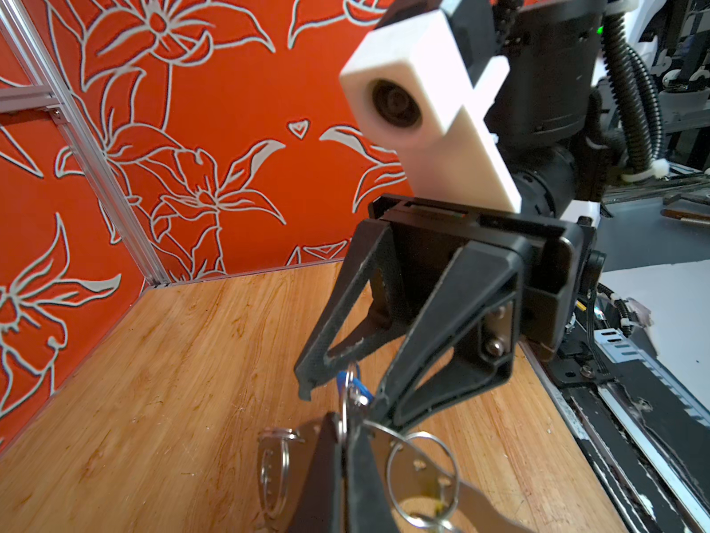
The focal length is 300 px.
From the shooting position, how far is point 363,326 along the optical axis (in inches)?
6.56

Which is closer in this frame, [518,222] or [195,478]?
[518,222]

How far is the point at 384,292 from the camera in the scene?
0.161 m

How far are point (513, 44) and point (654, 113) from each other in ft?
0.294

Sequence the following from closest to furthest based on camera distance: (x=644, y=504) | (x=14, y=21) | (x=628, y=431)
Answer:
(x=644, y=504) → (x=628, y=431) → (x=14, y=21)

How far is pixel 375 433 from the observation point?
103 mm

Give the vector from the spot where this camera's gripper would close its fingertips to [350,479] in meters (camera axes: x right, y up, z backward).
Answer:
(0.004, 0.003, 0.027)

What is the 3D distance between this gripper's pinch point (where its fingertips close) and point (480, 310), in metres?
0.064

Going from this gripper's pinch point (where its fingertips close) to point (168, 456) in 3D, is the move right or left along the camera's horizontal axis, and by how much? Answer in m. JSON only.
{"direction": "left", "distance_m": 0.222}

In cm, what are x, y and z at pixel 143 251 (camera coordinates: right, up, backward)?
(-51.6, 3.5, -70.3)

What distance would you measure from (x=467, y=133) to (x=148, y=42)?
65.8cm

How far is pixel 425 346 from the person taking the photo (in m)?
0.108

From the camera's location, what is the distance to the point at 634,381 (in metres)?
0.352

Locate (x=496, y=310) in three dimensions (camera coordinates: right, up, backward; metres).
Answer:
(0.058, -0.017, -0.126)

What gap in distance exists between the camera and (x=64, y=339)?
516 mm

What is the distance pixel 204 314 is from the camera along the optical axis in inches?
22.54

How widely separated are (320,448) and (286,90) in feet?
1.990

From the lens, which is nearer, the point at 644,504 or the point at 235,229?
the point at 644,504

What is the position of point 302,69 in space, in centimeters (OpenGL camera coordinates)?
(-9.8, 34.0, -53.5)

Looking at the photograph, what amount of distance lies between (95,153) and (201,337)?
1.421 ft

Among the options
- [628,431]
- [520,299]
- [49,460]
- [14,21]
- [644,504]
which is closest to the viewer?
[520,299]

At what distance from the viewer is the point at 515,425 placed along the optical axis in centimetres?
33.3

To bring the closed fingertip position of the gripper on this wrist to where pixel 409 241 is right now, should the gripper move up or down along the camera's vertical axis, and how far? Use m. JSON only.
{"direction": "up", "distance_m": 0.060}

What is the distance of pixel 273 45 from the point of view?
51.5cm

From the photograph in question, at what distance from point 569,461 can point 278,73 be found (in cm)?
66.0

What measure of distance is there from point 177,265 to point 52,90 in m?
0.392

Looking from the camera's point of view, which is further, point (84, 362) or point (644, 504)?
point (84, 362)
